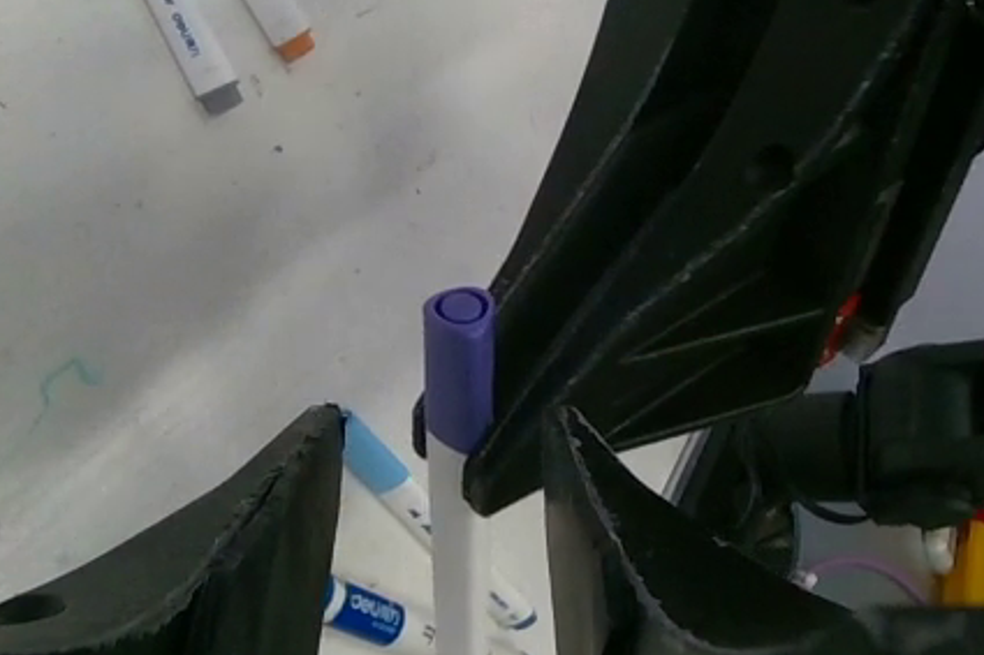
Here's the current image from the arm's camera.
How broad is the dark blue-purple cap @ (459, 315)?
11 mm
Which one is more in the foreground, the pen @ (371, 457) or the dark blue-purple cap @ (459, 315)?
The dark blue-purple cap
